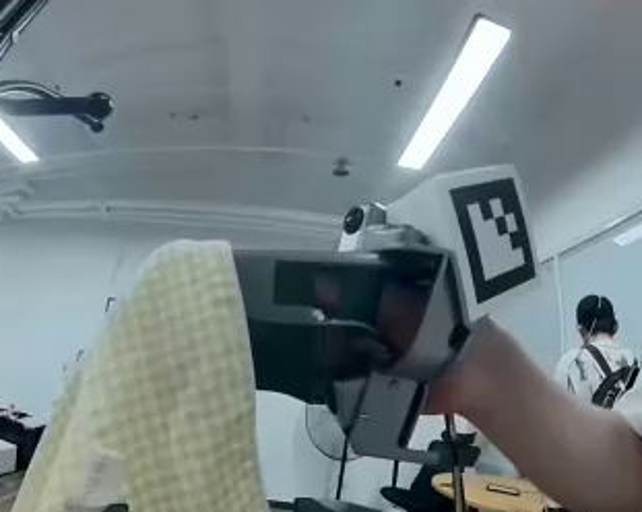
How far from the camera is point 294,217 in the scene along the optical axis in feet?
9.862

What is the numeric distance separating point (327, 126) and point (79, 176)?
9.139ft

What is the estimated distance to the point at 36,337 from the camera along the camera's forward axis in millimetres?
2367

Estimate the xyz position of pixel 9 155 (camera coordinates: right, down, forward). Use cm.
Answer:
(-312.3, -138.7, 237.9)

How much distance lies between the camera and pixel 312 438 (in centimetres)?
243.4

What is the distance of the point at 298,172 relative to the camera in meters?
3.541

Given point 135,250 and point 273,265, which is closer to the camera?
point 273,265

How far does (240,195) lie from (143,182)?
3.642 feet

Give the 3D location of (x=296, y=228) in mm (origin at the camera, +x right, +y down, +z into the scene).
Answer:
(-231, -271, 3135)

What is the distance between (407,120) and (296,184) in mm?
1283

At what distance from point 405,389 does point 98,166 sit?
12.425 feet

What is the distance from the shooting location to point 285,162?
11.328ft

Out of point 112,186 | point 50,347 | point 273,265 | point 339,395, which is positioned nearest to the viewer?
point 273,265

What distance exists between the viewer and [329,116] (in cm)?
319.0

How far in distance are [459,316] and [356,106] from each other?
129.46 inches

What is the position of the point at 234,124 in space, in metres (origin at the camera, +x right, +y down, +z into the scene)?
(-0.802, -1.367, 3.178)

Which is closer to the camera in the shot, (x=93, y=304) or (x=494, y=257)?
(x=494, y=257)

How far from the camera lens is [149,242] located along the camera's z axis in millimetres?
3172

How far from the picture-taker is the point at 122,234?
314.2 centimetres

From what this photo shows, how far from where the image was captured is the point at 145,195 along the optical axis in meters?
3.185

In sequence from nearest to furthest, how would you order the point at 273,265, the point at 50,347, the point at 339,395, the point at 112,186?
the point at 273,265
the point at 339,395
the point at 50,347
the point at 112,186

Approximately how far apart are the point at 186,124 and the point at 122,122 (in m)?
0.663

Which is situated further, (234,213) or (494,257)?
(234,213)
